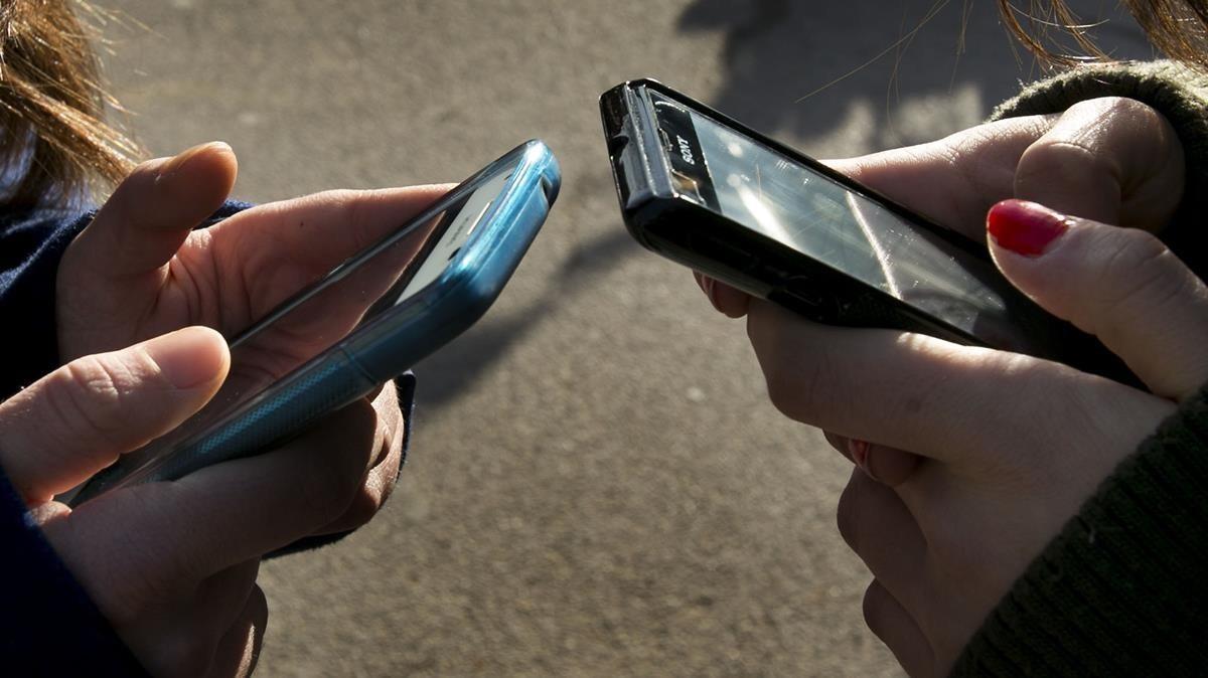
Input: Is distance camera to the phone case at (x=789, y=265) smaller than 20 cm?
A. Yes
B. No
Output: B
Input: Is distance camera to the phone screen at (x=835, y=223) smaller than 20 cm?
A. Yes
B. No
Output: B
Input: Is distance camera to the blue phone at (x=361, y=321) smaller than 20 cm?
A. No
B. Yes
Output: A
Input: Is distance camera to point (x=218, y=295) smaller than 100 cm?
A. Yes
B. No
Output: A
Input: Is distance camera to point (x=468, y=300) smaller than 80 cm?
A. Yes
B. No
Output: A
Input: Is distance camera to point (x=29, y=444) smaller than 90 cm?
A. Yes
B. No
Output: A
